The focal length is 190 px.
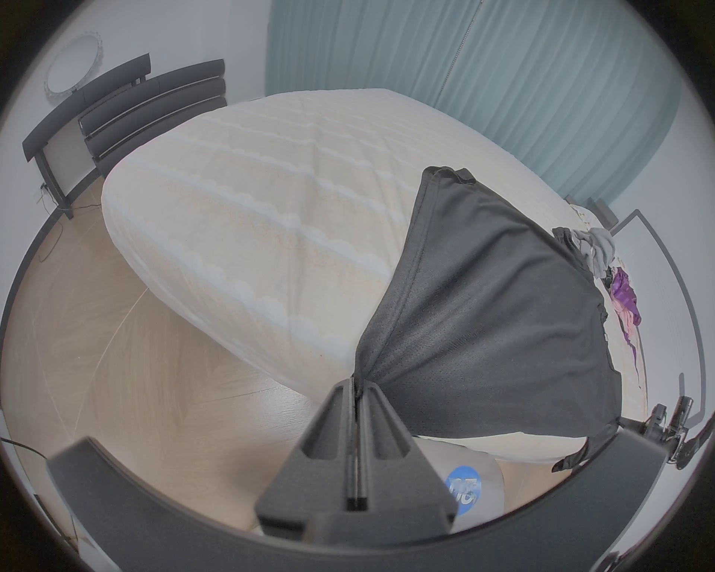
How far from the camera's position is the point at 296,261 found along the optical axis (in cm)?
14.9

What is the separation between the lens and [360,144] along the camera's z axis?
274 millimetres

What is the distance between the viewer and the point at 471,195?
24.7 centimetres

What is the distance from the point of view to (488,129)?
0.99m

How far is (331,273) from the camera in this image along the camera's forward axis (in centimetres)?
15.2

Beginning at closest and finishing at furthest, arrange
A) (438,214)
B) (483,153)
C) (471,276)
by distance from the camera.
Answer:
1. (471,276)
2. (438,214)
3. (483,153)

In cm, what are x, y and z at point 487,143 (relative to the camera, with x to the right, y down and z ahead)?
(65.5, -71.3, 71.1)

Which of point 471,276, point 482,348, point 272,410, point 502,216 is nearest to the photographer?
point 482,348

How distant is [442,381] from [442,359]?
0.02 meters

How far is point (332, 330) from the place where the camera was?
133mm

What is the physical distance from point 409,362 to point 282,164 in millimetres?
252

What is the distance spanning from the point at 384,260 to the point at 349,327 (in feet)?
0.22

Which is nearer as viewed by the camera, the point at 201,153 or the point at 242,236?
the point at 242,236

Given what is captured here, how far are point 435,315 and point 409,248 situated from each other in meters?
0.07

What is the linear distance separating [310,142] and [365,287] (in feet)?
0.81

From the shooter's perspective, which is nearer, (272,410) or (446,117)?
(272,410)

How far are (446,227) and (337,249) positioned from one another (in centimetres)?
12.6

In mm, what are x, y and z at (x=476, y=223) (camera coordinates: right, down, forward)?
(151, -78, 213)

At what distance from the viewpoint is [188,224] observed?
0.463ft

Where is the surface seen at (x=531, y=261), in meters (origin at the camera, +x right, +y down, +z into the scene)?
(0.242, -0.033, 0.208)

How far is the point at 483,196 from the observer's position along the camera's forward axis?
25.9cm

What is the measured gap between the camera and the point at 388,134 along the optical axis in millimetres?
333
